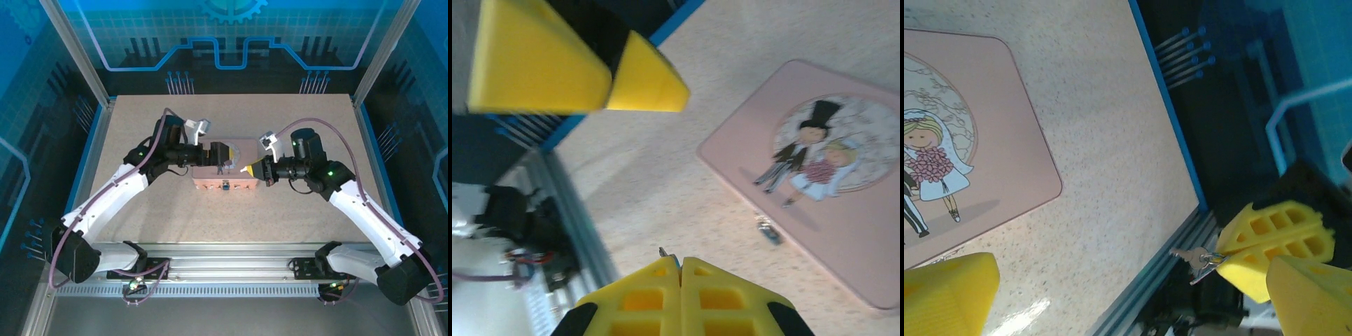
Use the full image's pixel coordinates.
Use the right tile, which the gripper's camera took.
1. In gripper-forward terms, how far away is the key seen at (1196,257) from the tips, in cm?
6.2 cm
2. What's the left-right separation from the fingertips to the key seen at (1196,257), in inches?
right: 1.6 in
